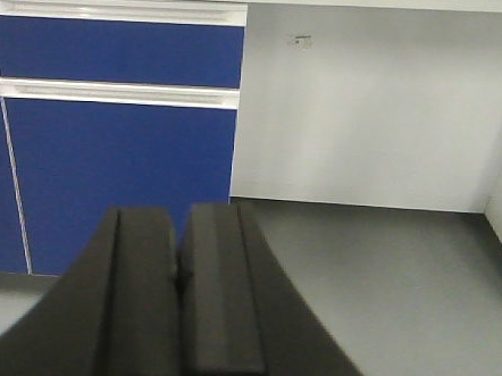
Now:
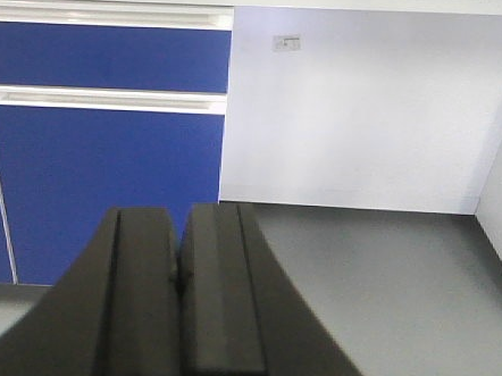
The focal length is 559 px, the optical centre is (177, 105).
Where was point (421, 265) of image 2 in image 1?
[430, 262]
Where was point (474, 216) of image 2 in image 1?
[483, 215]
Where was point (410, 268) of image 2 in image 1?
[419, 266]
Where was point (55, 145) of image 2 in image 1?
[70, 139]
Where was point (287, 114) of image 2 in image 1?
[298, 111]
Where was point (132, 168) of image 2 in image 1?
[145, 162]
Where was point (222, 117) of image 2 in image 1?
[234, 112]
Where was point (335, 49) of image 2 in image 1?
[346, 47]
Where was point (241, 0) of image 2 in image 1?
out of view
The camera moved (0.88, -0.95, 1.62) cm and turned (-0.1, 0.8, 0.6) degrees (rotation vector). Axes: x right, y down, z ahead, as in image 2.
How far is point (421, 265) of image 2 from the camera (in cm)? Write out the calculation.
In image 1: (430, 262)
Lens distortion: small
Without the rotation = (430, 262) rotated by (0.1, -0.8, -0.6) degrees = (422, 257)
Parallax in y = 257 - 265 = -8 px, too small to triangulate
Estimated depth ≈ 123.0 cm
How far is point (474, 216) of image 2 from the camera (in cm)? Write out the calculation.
In image 1: (483, 215)
Lens distortion: small
Without the rotation = (483, 215) rotated by (0.1, -0.8, -0.6) degrees = (474, 210)
Parallax in y = 210 - 216 = -6 px, too small to triangulate
Estimated depth ≈ 137.0 cm
